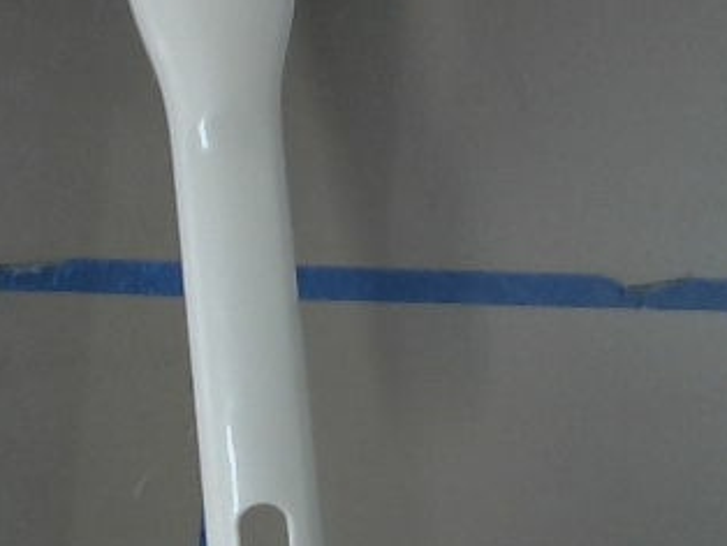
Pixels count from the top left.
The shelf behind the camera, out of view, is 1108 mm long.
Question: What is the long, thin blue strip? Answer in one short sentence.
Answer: It is a strip of blue tape.

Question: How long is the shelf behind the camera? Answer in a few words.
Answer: 1108 mm long

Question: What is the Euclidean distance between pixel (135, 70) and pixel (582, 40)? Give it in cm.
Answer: 11.5 centimetres

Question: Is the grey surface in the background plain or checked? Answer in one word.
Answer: Plain

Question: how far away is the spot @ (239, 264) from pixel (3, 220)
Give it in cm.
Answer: 8.4 centimetres

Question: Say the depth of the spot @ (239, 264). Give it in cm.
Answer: 22.0 centimetres

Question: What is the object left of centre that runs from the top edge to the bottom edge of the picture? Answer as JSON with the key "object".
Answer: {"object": "glossy white handle with a hole near its end"}

